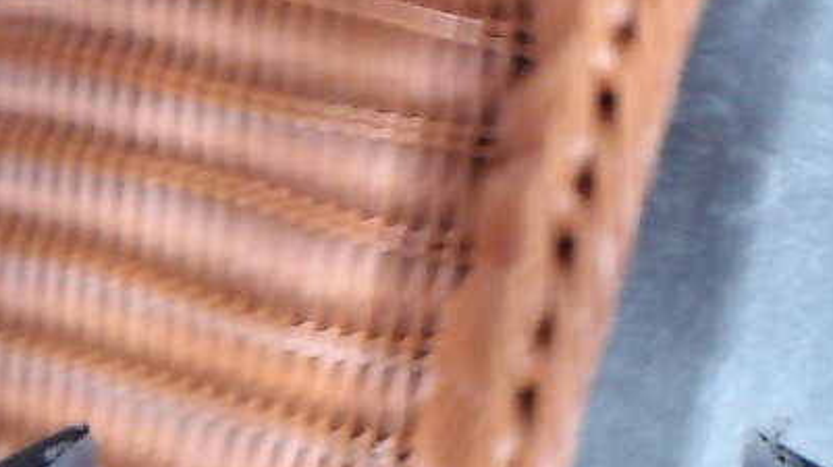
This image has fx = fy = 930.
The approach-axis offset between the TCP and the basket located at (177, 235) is 8.1 centimeters.
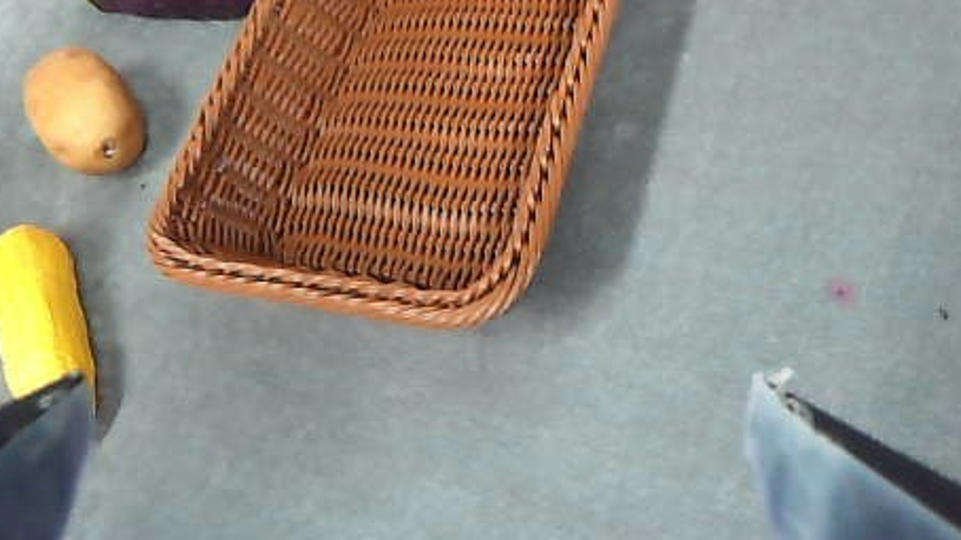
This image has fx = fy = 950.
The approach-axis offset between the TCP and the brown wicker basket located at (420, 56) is 39.3 centimeters.
